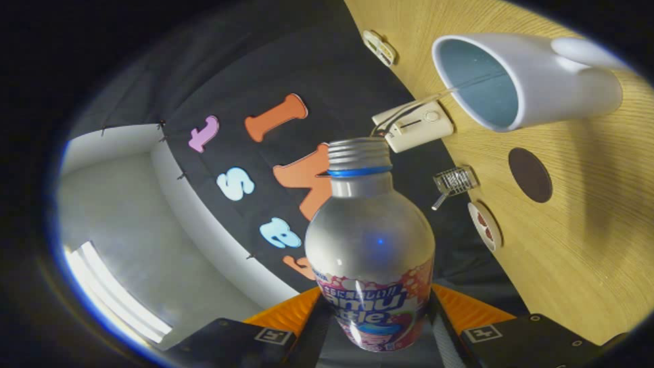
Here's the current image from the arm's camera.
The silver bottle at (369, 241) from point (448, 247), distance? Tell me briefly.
Taking depth into account, the silver bottle at (369, 241) and point (448, 247) are 97.6 centimetres apart.

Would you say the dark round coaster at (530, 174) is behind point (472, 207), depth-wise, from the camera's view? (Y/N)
N

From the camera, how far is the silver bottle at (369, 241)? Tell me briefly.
In camera coordinates, the silver bottle at (369, 241) has a depth of 8.2 centimetres.

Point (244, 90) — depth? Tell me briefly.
The estimated depth of point (244, 90) from the camera is 79.6 centimetres.

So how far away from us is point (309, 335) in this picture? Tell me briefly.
The z-distance from the camera to point (309, 335) is 7.1 centimetres.

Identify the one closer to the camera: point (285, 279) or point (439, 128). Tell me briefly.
Weighing point (285, 279) against point (439, 128) for camera distance, the nearer is point (439, 128).

